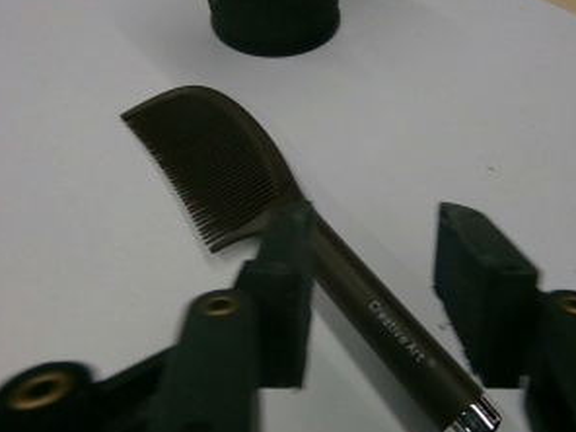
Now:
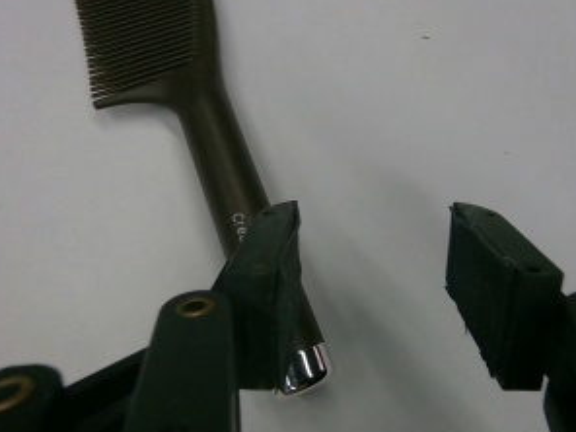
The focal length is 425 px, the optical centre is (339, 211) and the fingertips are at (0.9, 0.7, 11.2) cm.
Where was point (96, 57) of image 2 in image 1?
[202, 209]
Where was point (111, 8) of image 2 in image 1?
[200, 169]
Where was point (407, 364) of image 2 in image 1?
out of view
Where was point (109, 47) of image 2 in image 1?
[211, 198]
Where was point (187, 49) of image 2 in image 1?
[271, 185]
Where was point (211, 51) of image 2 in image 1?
[291, 183]
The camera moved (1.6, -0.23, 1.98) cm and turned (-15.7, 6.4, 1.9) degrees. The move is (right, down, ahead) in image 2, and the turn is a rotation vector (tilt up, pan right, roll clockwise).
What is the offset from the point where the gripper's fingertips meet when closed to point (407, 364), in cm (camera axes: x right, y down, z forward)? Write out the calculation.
Match in image 1: out of view, so can't triangulate
Estimated depth ≈ 13.7 cm
Right of the camera = (x - centre x) * depth / focal length = (407 - 339) * 13.7 / 425 = 2.2 cm
Down from the camera = (y - centre y) * depth / focal length = (364 - 211) * 13.7 / 425 = 4.9 cm
From the fingertips = (right, down, depth) - fingertips = (2.2, 4.9, 13.7) - (0.9, 0.7, 11.2) = (1.3, 4.2, 2.5) cm
Between the fingers? no
